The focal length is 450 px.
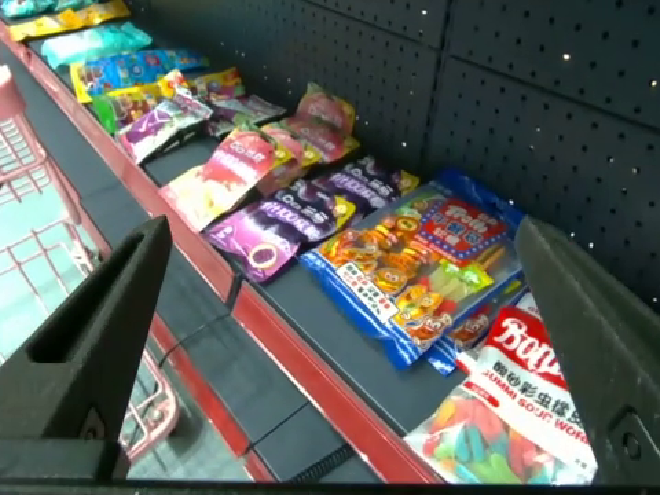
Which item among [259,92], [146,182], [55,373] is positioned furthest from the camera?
[259,92]

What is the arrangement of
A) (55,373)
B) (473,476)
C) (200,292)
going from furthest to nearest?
(200,292) > (473,476) > (55,373)

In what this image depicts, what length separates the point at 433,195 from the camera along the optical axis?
529 millimetres

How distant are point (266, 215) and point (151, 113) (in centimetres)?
30.9

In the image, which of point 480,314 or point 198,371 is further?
point 198,371

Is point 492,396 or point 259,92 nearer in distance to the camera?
point 492,396

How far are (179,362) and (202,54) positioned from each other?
0.639 metres

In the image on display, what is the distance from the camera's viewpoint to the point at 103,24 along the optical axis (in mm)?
1068

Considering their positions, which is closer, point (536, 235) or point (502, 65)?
point (536, 235)

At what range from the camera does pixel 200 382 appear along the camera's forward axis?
848mm

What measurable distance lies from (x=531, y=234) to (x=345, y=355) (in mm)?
325

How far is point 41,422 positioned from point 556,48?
18.94 inches

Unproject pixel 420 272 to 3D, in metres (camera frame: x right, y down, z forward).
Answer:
(0.088, 0.025, 0.447)

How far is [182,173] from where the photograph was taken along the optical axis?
0.635 m

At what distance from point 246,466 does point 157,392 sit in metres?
0.210

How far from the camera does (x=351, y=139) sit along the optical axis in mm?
673

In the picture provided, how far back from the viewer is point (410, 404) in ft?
1.298

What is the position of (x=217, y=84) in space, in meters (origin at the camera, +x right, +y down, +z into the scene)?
(-0.205, -0.299, 0.822)

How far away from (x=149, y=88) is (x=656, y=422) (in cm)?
85.9

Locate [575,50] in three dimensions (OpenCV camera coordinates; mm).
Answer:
(217, -175, 411)

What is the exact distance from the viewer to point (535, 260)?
0.393 feet

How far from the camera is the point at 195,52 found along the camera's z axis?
93.5 centimetres

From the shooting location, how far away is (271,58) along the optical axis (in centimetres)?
76.7
